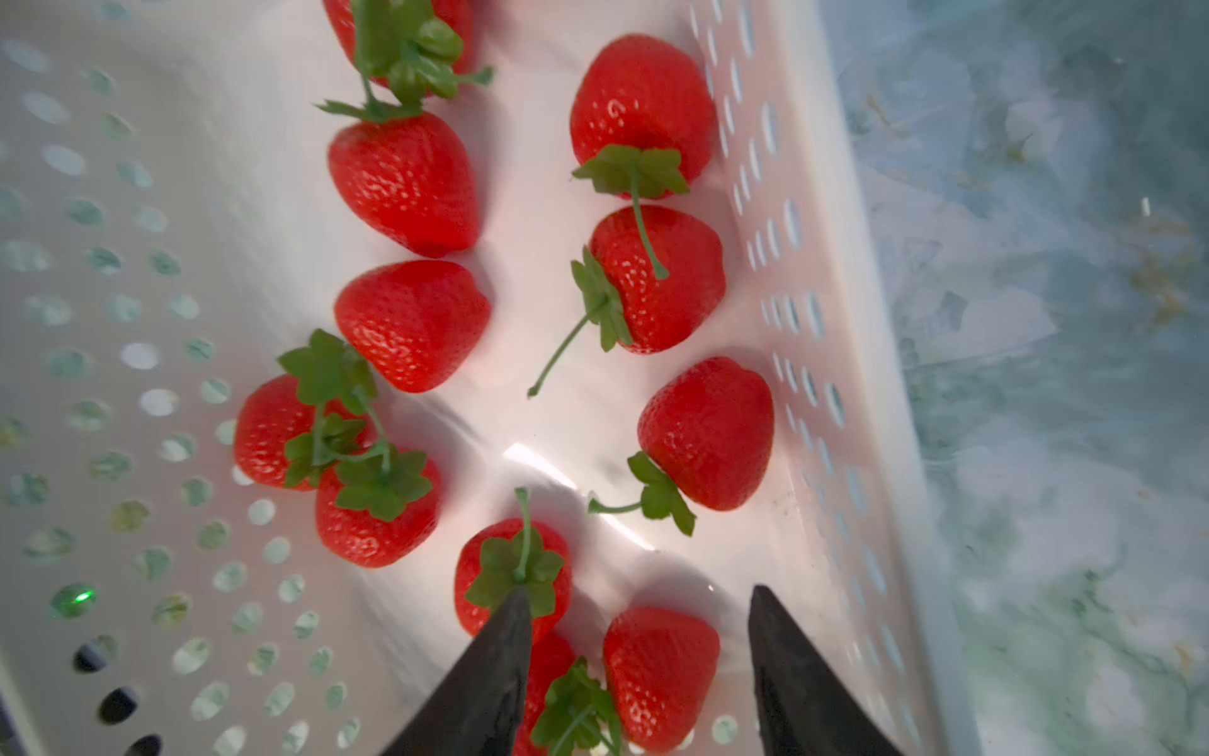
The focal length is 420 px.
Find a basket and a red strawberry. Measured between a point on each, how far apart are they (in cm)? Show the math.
Basket: at (191, 634), depth ≈ 13.7 cm
Red strawberry: at (413, 313), depth ≈ 12.8 cm
Gap in the image plane ≈ 12.3 cm
Depth gap = 13.7 - 12.8 = 0.9 cm
Total distance = √(gap in the image plane² + depth gap²) = √(12.3² + 0.9²) = 12.3 cm
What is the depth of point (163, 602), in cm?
13.3
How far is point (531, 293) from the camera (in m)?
0.152
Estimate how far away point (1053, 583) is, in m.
0.142
